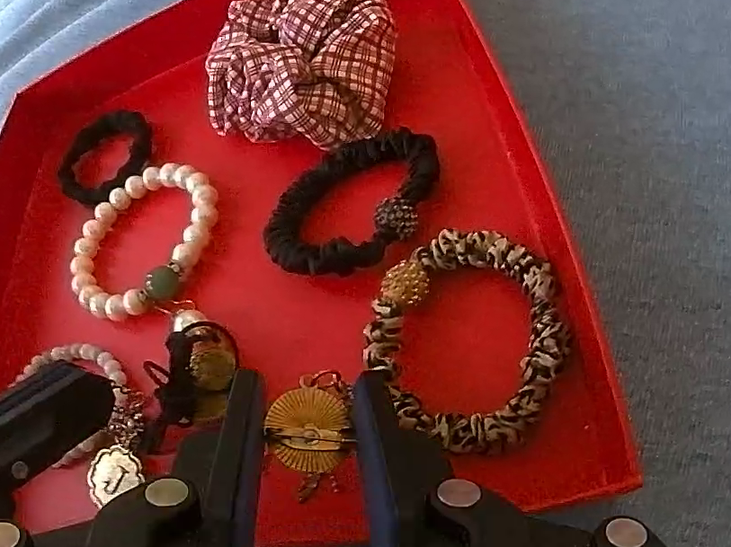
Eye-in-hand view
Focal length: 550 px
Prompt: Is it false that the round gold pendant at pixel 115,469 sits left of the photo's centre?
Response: no

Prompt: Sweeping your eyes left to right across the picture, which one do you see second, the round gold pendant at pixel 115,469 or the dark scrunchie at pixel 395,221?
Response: the dark scrunchie

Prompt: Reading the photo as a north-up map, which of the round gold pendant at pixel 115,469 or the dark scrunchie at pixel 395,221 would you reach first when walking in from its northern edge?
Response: the dark scrunchie

